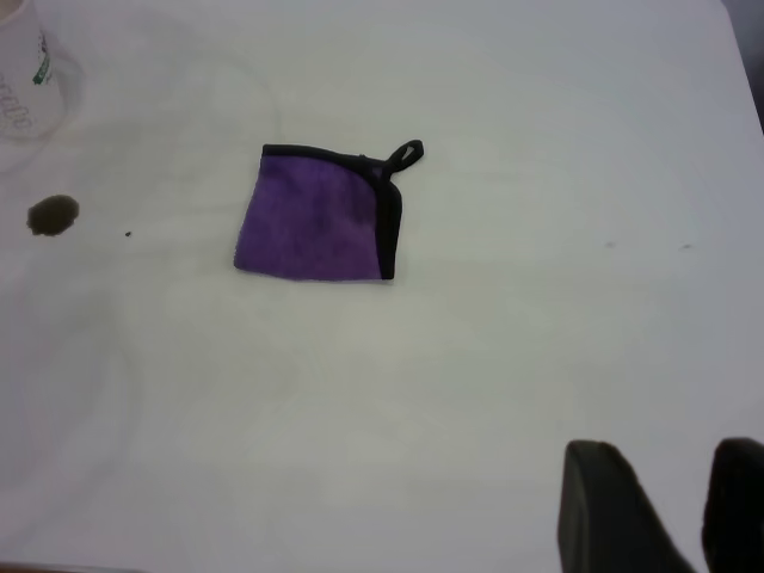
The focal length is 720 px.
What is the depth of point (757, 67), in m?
0.77
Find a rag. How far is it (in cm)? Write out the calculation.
Position in the image: (316, 222)
Opposite edges: (247, 210), (401, 210)
Apparent size = 401 - 247 = 154 px
True size ~ 11.8 cm
Depth = focal length * true size / apparent size = 720 * 11.8 / 154 = 55.2 cm
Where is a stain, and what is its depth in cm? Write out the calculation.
Position in the image: (51, 215)
Opposite edges: (30, 229), (76, 202)
Apparent size = sqrt((76 - 30)**2 + (229 - 202)**2) = 53 px
True size ~ 4.0 cm
Depth = focal length * true size / apparent size = 720 * 4.0 / 53 = 54.3 cm
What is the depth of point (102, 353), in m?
0.51
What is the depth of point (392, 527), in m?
0.45
